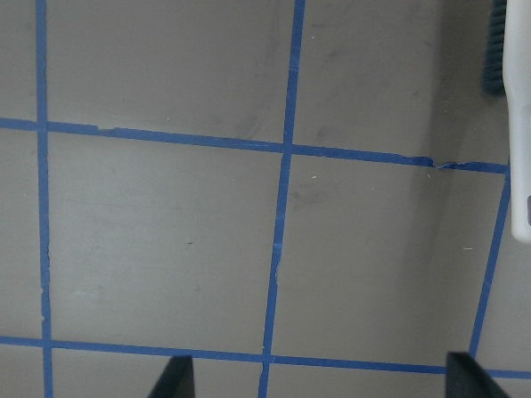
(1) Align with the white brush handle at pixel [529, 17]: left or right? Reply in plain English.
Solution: Going by the photo, right.
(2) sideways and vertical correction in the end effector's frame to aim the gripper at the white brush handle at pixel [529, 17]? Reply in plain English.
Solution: It's 19.7 centimetres right and 20.9 centimetres up in the gripper's frame.
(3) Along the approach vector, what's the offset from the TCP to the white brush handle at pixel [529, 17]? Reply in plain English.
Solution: 21.2 centimetres in the pointing direction.
